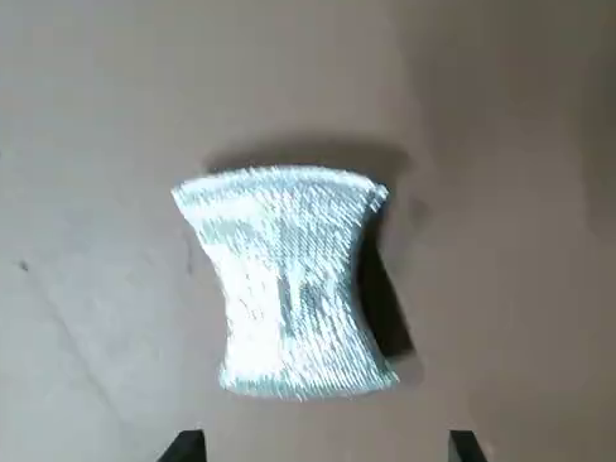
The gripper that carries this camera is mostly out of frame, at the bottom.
<question>Operator here: in the gripper camera, should I jog up or down to aim at the silver sponge cloth at (288, 282)?</question>
<answer>up</answer>
<question>On which side, left or right, of the fingers is the silver sponge cloth at (288, 282)?</question>
<answer>left</answer>
<question>What's the approach distance from the fingertips to the silver sponge cloth at (288, 282), in metres? A rough figure will do. Digits only.</question>
<answer>0.09</answer>
